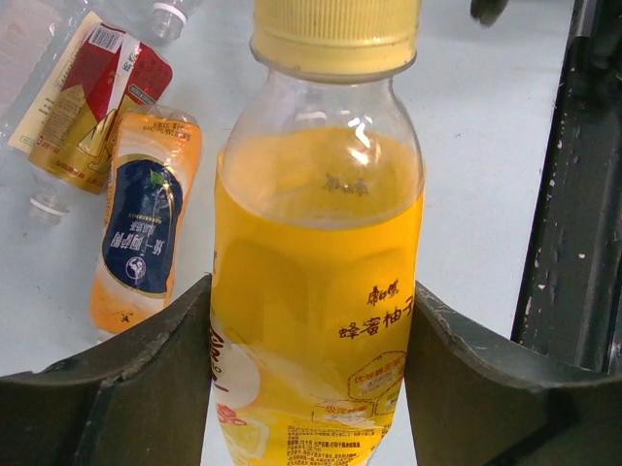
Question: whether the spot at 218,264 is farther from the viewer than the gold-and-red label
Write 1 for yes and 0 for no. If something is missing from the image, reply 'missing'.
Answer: 0

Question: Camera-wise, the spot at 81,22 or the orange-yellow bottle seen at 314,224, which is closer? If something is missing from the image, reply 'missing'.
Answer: the orange-yellow bottle seen at 314,224

